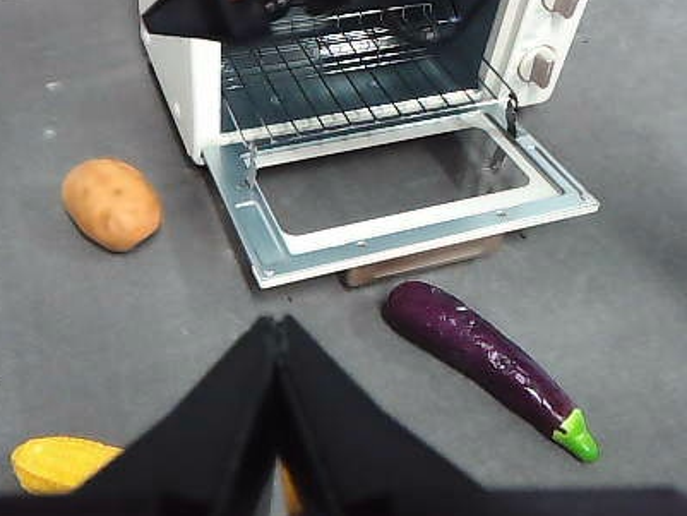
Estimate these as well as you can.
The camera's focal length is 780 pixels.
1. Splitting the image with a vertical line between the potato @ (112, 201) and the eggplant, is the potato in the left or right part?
Left.
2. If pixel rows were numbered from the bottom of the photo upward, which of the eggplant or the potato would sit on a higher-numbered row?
The potato.
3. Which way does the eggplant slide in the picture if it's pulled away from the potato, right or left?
Right.
